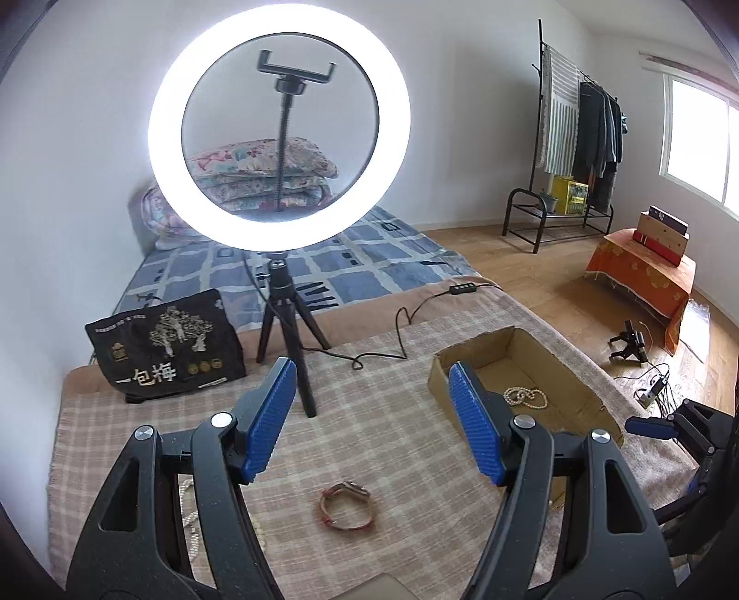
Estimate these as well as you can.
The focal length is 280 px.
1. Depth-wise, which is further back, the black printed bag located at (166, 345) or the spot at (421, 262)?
The spot at (421, 262)
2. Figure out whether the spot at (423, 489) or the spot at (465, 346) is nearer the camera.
The spot at (423, 489)
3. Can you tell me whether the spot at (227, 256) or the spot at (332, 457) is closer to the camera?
The spot at (332, 457)
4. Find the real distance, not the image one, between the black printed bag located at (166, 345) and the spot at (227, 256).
About 52.2 centimetres
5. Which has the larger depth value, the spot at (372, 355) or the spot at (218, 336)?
The spot at (372, 355)
